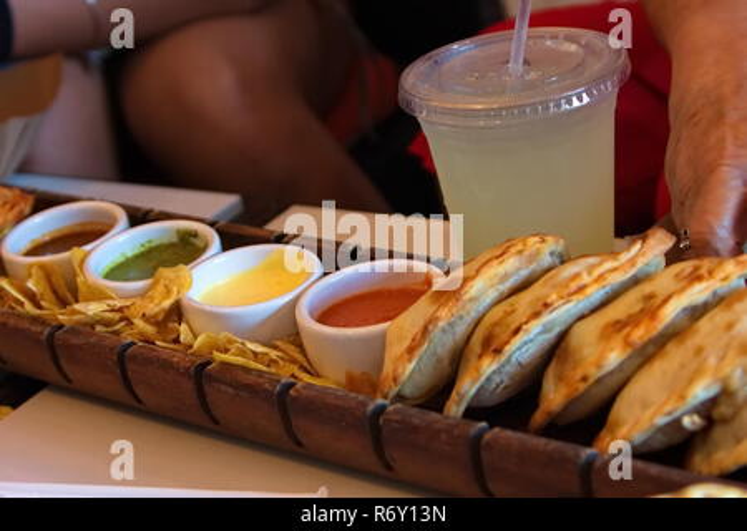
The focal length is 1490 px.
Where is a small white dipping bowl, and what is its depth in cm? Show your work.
Position in the image: (352, 341)
Edge pixels: (314, 367), (400, 261)
Size in the image = √((400 − 314)² + (367 − 261)²) = 136 px
True size ≈ 5.7 cm
Depth = focal length × true size / size in the image = 1490 × 5.7 / 136 = 62.4 cm
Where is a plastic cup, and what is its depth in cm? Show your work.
Position in the image: (523, 135)
Edge pixels: (470, 38), (590, 251)
Size in the image = √((590 − 470)² + (251 − 38)²) = 244 px
True size ≈ 11.0 cm
Depth = focal length × true size / size in the image = 1490 × 11.0 / 244 = 67.2 cm
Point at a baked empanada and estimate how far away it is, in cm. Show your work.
Position in the image: (545, 321)
Edge pixels: (444, 412), (663, 229)
Size in the image = √((663 − 444)² + (412 − 229)²) = 285 px
True size ≈ 10.8 cm
Depth = focal length × true size / size in the image = 1490 × 10.8 / 285 = 56.5 cm
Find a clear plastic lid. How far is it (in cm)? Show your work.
Position in the image: (503, 93)
Edge pixels: (400, 93), (628, 62)
Size in the image = √((628 − 400)² + (93 − 62)²) = 230 px
True size ≈ 10.3 cm
Depth = focal length × true size / size in the image = 1490 × 10.3 / 230 = 66.7 cm
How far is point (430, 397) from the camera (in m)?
0.590
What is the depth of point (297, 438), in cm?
60.0
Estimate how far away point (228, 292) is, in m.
0.685
